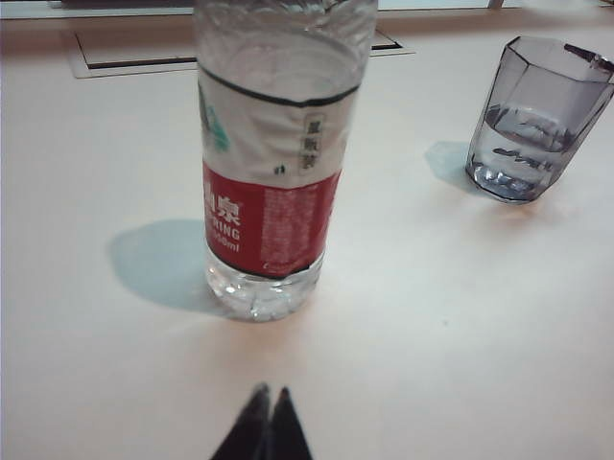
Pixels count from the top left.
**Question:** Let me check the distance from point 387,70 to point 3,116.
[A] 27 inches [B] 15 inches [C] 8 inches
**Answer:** [B] 15 inches

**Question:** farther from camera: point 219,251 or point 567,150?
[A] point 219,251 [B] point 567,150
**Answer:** [B] point 567,150

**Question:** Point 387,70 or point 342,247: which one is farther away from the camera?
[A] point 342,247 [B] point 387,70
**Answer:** [B] point 387,70

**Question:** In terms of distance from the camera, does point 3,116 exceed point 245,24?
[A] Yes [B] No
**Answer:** [A] Yes

